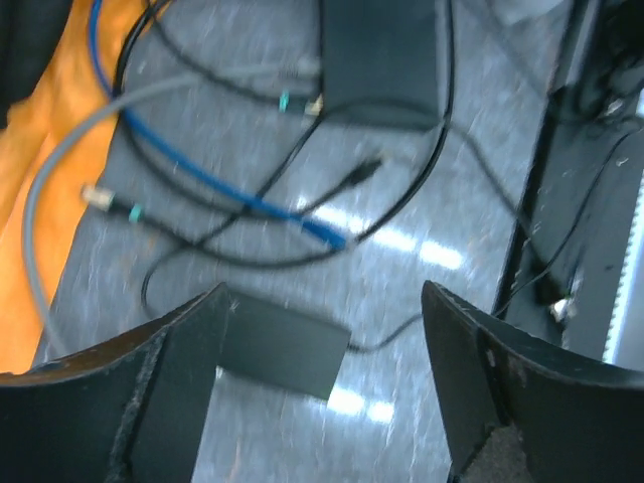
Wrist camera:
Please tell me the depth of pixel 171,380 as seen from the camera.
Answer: Pixel 171,380 sits about 10 centimeters away.
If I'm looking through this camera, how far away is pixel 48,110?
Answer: I'd say 28 centimeters.
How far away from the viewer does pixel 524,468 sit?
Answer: Estimated at 7 centimeters.
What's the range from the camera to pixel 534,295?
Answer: 37 centimeters, roughly.
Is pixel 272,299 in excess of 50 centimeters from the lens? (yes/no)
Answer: no
